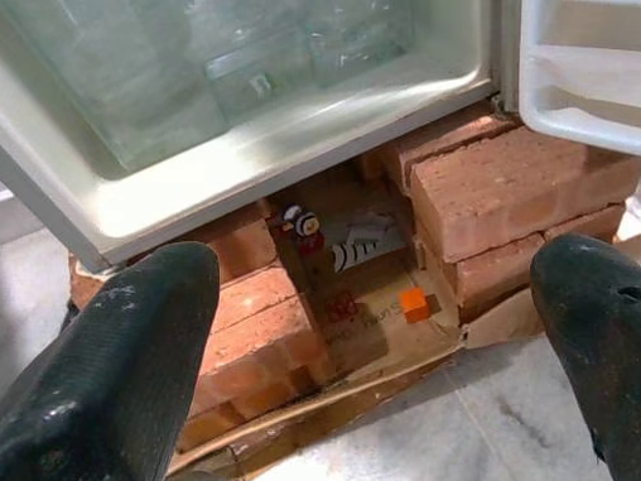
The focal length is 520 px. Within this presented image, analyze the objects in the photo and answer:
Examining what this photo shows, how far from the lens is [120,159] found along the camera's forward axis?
0.535m

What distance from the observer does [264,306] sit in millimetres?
544

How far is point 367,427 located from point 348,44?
421 mm

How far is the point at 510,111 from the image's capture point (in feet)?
1.760

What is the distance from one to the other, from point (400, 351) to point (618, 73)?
0.390 metres

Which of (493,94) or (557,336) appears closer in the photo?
(557,336)

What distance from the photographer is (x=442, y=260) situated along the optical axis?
0.540 m

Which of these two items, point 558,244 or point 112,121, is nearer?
point 558,244

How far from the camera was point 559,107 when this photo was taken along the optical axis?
36.7cm

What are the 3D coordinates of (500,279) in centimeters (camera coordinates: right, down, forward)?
(19.2, 4.2, 53.8)

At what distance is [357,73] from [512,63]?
0.540 ft

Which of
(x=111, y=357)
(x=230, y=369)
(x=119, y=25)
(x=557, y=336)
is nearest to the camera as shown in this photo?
(x=111, y=357)

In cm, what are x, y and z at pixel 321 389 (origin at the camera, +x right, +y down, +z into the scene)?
(0.1, 17.3, 59.8)

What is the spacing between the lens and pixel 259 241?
1.814 feet

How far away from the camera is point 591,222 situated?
519 millimetres

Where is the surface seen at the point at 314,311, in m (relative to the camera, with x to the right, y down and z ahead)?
(-0.007, 0.093, 0.679)

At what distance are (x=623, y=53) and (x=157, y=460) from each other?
0.359m

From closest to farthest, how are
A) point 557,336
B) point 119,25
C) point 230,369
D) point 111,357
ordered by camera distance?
point 111,357
point 557,336
point 119,25
point 230,369

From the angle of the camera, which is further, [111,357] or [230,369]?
[230,369]

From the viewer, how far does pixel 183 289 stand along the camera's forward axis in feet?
0.273

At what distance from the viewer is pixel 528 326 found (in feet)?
1.902

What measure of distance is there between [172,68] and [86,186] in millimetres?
137
